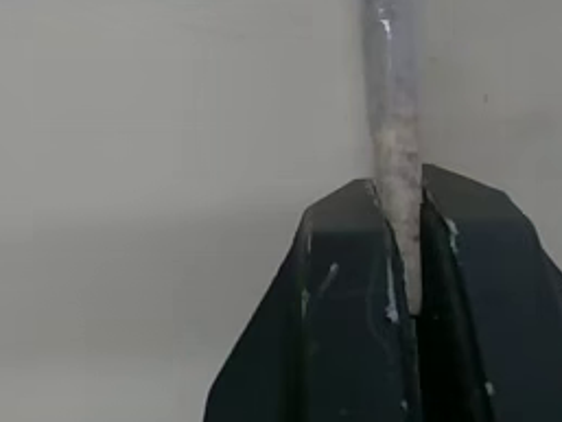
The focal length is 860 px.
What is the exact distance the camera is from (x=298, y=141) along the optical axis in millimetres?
107

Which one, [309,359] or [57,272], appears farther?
[57,272]

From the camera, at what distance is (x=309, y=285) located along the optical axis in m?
0.071

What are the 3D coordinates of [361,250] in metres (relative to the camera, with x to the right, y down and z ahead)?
(0.007, 0.003, 0.074)

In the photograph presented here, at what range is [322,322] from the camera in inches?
2.67

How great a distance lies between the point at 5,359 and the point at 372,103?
0.053 meters

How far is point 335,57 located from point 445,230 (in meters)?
0.040

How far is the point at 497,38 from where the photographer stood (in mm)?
109

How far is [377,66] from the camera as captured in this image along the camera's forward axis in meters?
0.107

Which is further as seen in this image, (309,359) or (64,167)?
(64,167)

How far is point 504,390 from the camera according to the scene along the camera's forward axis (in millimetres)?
64

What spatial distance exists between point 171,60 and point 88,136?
0.015 meters

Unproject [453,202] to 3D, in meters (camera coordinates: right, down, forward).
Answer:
(0.017, -0.001, 0.086)

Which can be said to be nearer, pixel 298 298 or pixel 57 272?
pixel 298 298

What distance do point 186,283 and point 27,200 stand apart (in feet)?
0.079

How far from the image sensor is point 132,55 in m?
0.115

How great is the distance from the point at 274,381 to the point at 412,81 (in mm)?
50

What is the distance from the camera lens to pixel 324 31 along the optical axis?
113mm

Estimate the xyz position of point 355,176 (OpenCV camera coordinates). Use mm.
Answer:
(9, -4, 104)

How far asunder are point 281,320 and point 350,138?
39 mm

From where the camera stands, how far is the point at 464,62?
0.352 ft
